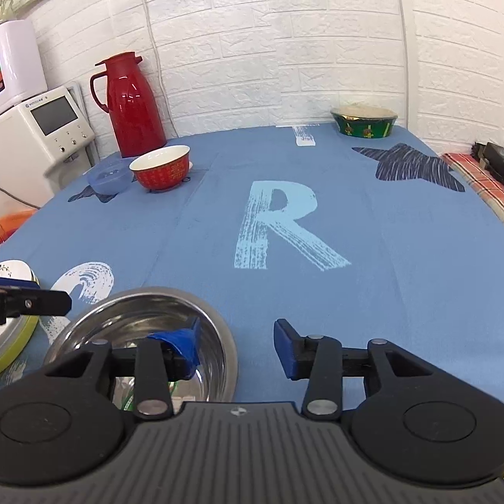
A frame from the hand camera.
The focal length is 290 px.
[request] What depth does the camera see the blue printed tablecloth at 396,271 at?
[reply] 9.6 inches
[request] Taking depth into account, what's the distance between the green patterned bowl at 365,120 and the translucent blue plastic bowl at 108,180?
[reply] 20.7 inches
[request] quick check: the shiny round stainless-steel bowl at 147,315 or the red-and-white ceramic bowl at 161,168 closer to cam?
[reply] the shiny round stainless-steel bowl
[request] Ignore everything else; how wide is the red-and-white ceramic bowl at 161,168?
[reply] 3.6 inches
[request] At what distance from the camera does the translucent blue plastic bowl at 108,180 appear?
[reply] 18.6 inches
